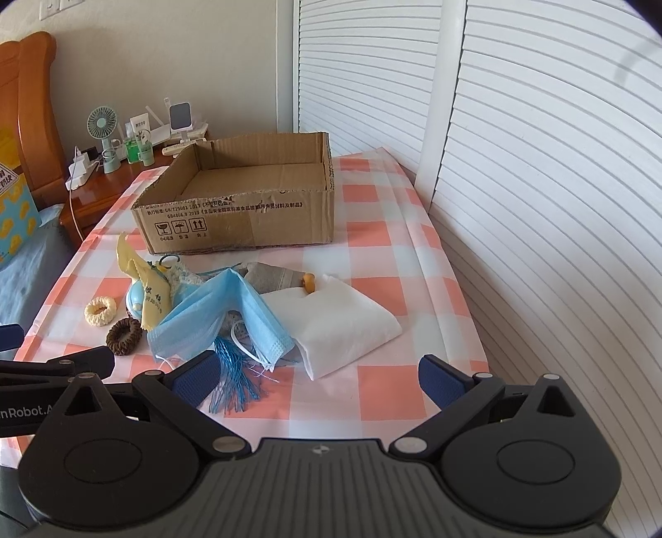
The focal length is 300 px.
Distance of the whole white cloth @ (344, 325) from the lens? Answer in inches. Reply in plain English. The camera is separated from the whole white cloth @ (344, 325) by 10.6 inches.
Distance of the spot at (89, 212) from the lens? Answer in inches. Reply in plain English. The camera is separated from the spot at (89, 212) by 24.1 inches.
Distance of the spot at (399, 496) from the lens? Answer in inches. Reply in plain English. The camera is separated from the spot at (399, 496) by 1.7 inches.
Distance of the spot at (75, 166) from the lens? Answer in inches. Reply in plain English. The camera is separated from the spot at (75, 166) by 26.1 inches.
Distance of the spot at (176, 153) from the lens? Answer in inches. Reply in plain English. The camera is separated from the spot at (176, 153) by 30.3 inches.
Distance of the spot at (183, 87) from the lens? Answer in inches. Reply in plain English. The camera is separated from the spot at (183, 87) by 33.1 inches.
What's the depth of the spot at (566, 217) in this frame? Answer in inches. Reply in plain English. The camera sees the spot at (566, 217) at a depth of 10.8 inches.
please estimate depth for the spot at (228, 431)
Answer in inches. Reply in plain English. The spot at (228, 431) sits 2.4 inches from the camera.
